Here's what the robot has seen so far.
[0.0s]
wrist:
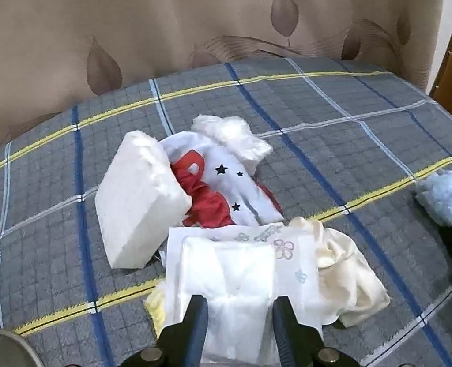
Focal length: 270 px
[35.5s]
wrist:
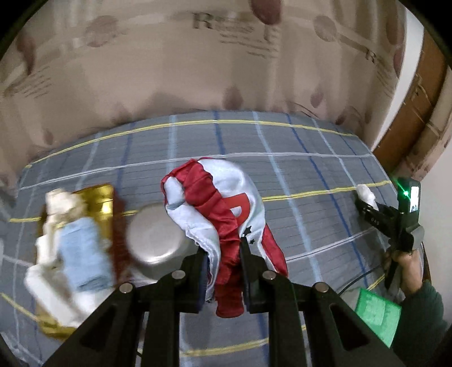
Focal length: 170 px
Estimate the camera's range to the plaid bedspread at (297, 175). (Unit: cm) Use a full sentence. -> The distance from the camera to the plaid bedspread at (297, 175) is 33.4 cm.
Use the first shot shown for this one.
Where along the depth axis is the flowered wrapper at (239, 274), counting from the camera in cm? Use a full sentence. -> The camera sees the flowered wrapper at (239, 274) at a depth of 12.2 cm.
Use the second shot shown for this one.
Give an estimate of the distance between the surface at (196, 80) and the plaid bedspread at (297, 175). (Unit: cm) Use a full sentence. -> A straight line from the surface at (196, 80) to the plaid bedspread at (297, 175) would be 30.8 cm long.
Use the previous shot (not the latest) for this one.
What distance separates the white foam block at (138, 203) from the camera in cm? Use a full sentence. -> The white foam block at (138, 203) sits 15.3 cm from the camera.
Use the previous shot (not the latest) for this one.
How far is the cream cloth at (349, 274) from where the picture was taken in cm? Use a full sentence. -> The distance from the camera to the cream cloth at (349, 274) is 12.7 cm.
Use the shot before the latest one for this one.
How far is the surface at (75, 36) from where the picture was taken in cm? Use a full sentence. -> The camera is separated from the surface at (75, 36) by 25.2 cm.
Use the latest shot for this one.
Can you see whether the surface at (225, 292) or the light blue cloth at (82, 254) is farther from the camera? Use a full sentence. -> Of the surface at (225, 292) and the light blue cloth at (82, 254), the one with the larger depth is the light blue cloth at (82, 254).
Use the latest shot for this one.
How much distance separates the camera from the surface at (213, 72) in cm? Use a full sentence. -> Along the camera's viewing axis, the surface at (213, 72) is 32.6 cm out.
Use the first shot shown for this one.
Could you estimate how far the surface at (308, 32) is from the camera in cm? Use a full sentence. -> The estimated depth of the surface at (308, 32) from the camera is 38.9 cm.
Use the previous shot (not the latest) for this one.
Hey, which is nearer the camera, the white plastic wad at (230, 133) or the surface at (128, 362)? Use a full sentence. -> Measured from the camera, the closer of the white plastic wad at (230, 133) and the surface at (128, 362) is the surface at (128, 362).
